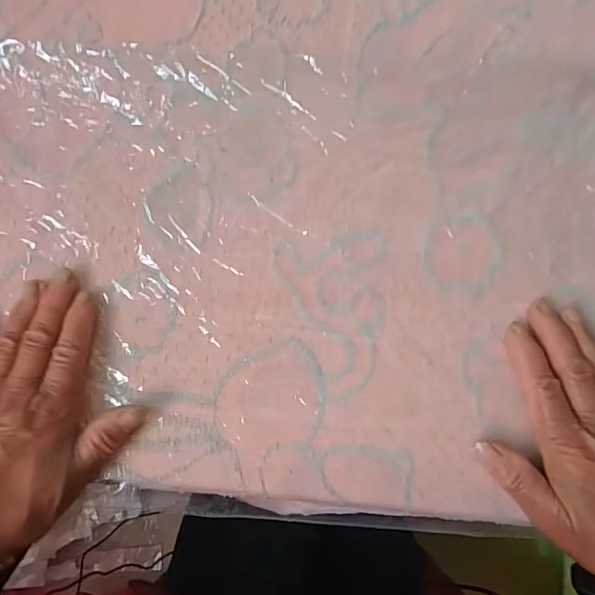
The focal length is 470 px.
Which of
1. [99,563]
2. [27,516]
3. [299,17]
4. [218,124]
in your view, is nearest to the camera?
[27,516]

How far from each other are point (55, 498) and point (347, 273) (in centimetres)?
22.5

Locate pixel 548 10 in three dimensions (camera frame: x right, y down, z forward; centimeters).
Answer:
(18.0, -20.7, 40.3)

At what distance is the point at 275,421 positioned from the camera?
288mm

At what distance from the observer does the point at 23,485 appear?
22.4cm

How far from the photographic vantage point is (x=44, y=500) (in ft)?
0.746

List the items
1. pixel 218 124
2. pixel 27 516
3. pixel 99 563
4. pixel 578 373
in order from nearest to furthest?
pixel 27 516 → pixel 578 373 → pixel 218 124 → pixel 99 563

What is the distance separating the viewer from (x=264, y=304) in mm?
310

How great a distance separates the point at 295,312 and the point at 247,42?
204mm

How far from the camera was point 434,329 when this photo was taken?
1.048ft

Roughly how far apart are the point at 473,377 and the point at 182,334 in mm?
190

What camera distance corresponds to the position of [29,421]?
0.778ft

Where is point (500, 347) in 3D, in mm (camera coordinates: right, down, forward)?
(127, 35, 318)

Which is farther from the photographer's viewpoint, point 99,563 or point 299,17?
point 99,563

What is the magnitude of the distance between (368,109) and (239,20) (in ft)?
0.383

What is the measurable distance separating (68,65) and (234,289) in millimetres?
190

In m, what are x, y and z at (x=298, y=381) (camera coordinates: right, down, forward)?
(-0.001, 0.055, 0.297)

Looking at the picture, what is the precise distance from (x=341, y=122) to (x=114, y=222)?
0.564ft

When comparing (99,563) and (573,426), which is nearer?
(573,426)

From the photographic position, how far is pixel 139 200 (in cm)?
31.5

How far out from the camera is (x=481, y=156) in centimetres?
35.4

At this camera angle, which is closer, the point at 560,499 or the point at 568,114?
the point at 560,499

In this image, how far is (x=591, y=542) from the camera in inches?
10.35
